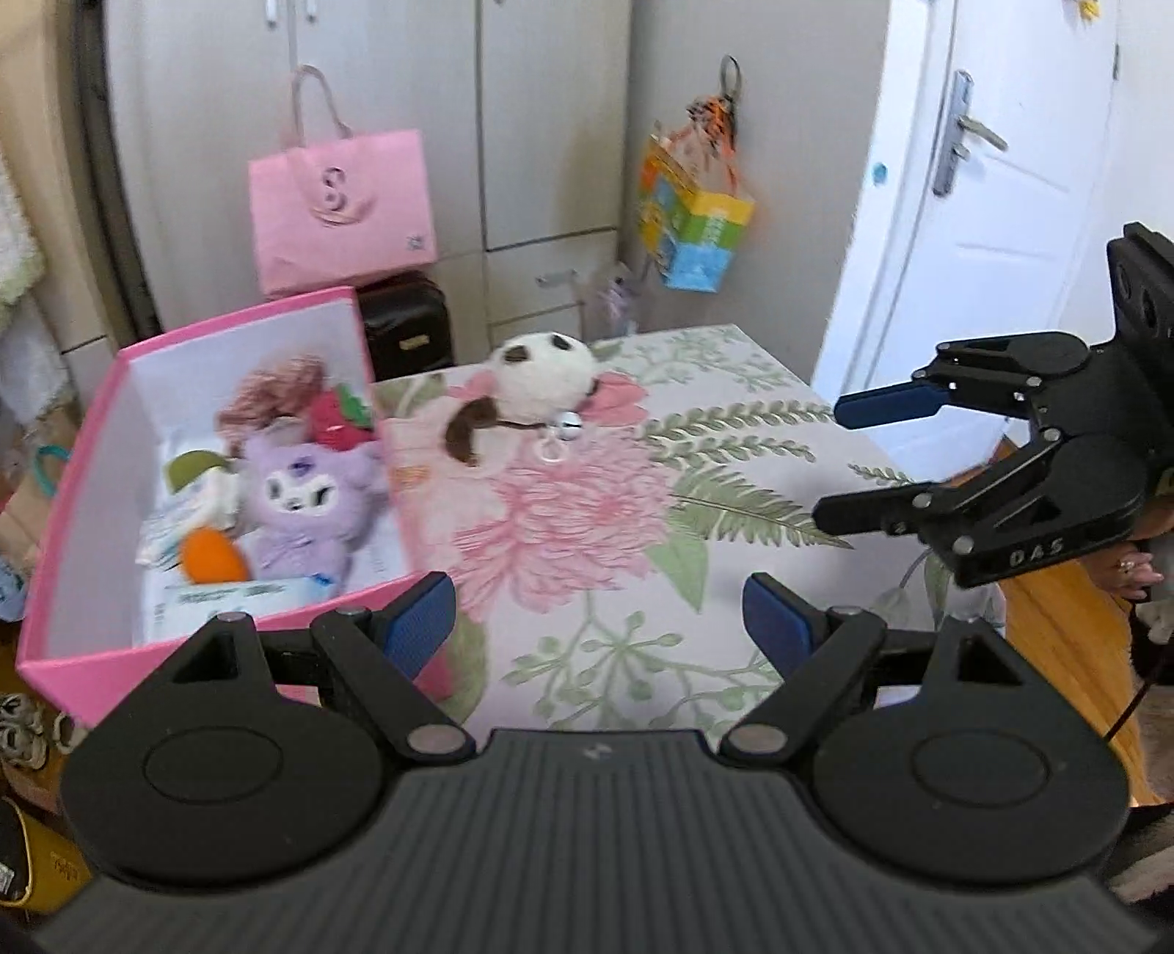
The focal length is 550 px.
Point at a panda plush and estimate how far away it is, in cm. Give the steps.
Pixel: (544, 372)
Opposite edges: (457, 412), (596, 371)
Span in the image = √((596 − 457)² + (412 − 371)²) = 145 px
Physical span ≈ 11.0 cm
Distance from the camera = focal length × physical span / span in the image = 550 × 11.0 / 145 = 41.7 cm
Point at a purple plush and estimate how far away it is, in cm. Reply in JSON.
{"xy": [312, 494], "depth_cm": 27.9}
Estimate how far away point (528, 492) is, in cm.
37.3
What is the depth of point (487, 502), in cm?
36.5
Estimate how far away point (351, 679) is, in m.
0.069
